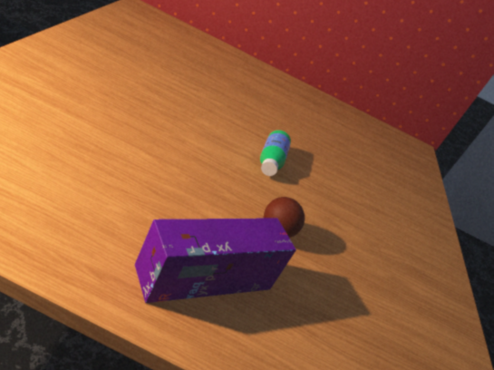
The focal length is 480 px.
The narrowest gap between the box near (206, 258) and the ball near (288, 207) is 50 mm.
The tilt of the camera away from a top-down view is 56°.
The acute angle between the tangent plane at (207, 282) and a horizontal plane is 90°.
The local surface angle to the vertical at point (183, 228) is 90°.
